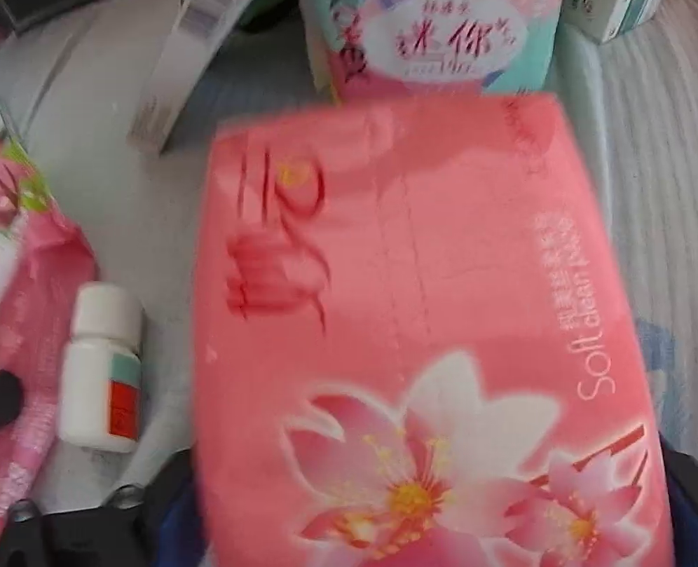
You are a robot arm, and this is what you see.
Operator: Of the two, the spot at (x=139, y=154) and the spot at (x=542, y=294), which is closest to the camera?
Robot: spot at (x=542, y=294)
Operator: Next, the distance between the spot at (x=671, y=329) and the spot at (x=139, y=154). Answer in cm. Round it. Digits only.
Robot: 26
Operator: Measure how far the spot at (x=486, y=187) and the spot at (x=657, y=107) are from each other. Answer in cm. Round it. Digits only.
Robot: 16
Operator: Estimate the camera's range to the spot at (x=486, y=187). Answer in cm. Round it. Digits only.
Robot: 9
Operator: Camera-to-spot at (x=360, y=316) range, in cm? Round it. Digits only.
Robot: 8
Operator: Which one is deeper in the image, the spot at (x=671, y=329) or the spot at (x=314, y=187)?
Robot: spot at (x=671, y=329)
Operator: does the spot at (x=657, y=107) exceed 26 centimeters in distance from the camera
Reply YES or NO.
Robot: NO
